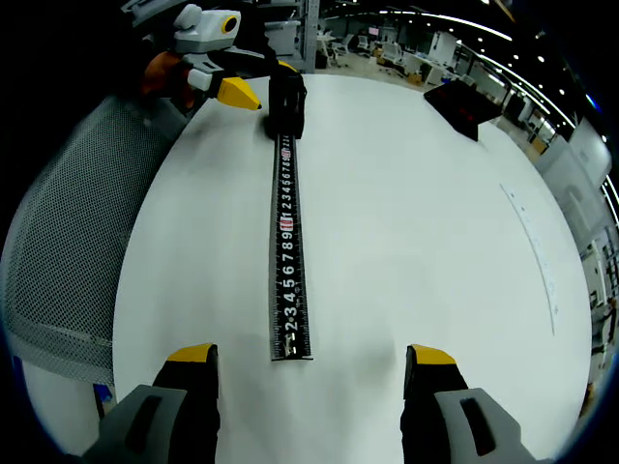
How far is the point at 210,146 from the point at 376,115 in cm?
25.8

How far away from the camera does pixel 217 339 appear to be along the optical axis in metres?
0.128

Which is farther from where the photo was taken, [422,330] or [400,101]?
[400,101]

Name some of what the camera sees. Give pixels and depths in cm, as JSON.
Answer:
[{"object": "blade", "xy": [288, 251], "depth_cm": 15.7}, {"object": "case", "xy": [287, 101], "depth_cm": 21.3}]

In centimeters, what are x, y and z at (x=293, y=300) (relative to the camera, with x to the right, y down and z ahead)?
(-1.2, 3.8, 13.9)

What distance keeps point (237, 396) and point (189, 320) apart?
0.225 ft

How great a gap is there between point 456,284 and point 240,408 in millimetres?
210

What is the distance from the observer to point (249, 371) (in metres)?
0.120

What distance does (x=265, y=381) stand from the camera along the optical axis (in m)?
0.118

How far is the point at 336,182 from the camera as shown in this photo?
0.199m

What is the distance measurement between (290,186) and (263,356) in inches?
5.90

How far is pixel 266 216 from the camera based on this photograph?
17.6 centimetres

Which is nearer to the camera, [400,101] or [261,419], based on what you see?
[261,419]

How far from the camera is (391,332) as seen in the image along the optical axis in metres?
0.138

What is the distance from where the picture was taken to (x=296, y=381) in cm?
11.9

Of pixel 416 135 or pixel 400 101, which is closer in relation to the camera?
pixel 416 135

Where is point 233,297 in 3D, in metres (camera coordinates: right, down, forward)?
(-0.059, 0.039, 0.144)

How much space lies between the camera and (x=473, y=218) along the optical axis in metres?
0.192
